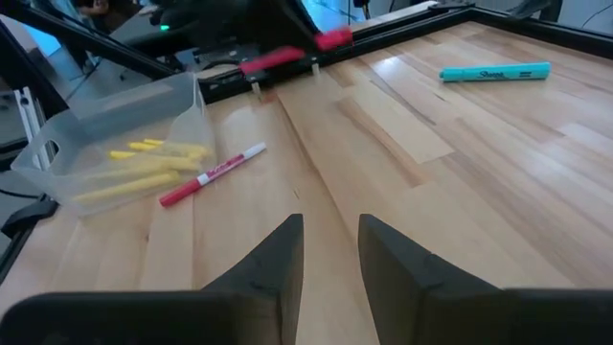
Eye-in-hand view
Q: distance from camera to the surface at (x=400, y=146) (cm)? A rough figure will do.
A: Roughly 34 cm.
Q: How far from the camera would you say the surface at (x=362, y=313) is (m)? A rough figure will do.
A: Roughly 0.21 m.
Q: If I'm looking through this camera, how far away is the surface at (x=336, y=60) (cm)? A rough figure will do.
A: Roughly 55 cm.
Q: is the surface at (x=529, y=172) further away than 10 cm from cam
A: Yes.
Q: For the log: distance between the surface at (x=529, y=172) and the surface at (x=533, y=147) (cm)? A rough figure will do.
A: Roughly 4 cm.
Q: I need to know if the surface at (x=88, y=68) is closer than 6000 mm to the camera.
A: Yes.
